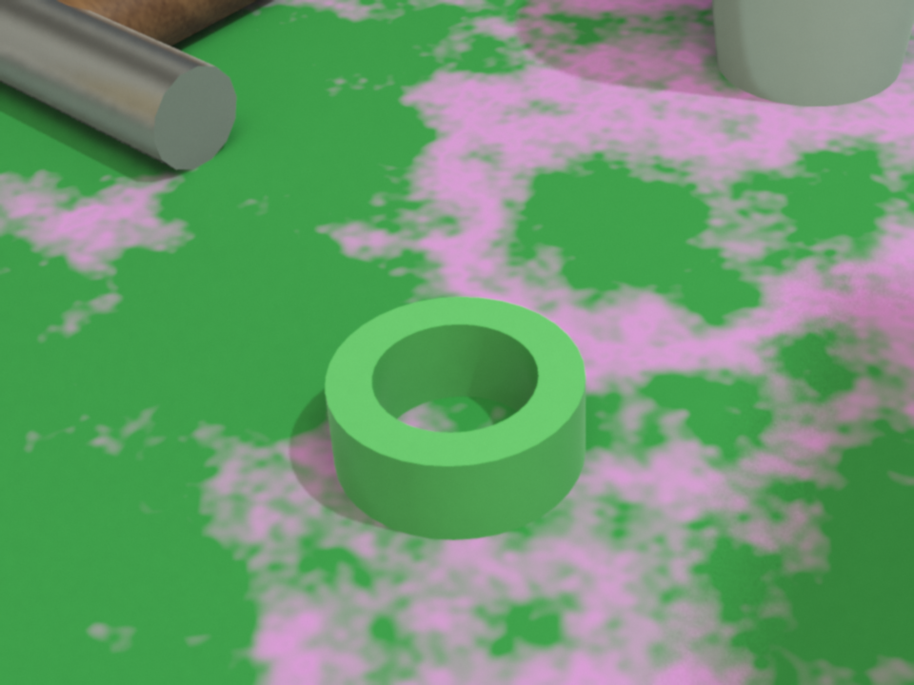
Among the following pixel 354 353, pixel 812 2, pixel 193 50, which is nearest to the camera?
pixel 354 353

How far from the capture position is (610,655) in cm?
28.9

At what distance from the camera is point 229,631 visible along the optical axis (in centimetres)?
29.8

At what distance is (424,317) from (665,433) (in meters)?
0.053

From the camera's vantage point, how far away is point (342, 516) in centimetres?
31.9

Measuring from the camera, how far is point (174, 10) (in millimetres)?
448

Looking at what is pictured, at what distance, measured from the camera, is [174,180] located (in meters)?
0.412

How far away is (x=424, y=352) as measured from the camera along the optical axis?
1.099ft

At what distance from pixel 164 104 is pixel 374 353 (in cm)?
10.8

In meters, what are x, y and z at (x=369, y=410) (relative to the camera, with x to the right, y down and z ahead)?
(-0.016, 0.013, 0.313)

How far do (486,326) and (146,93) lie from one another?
0.395 ft

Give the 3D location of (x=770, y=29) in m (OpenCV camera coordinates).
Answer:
(0.077, -0.077, 0.413)

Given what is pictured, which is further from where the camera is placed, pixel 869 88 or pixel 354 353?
pixel 869 88

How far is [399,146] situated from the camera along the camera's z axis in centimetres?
41.9

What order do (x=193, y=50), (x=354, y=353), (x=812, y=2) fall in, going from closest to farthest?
(x=354, y=353) < (x=812, y=2) < (x=193, y=50)

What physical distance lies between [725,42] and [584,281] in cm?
9.4

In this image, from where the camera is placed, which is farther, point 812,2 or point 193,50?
point 193,50

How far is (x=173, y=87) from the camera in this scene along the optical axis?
399mm

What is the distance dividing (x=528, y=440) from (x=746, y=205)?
115 millimetres

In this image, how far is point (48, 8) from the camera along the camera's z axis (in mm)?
429

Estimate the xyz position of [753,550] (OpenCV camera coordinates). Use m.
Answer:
(0.054, 0.038, 0.307)

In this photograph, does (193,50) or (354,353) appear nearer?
(354,353)

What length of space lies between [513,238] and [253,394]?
0.076 m
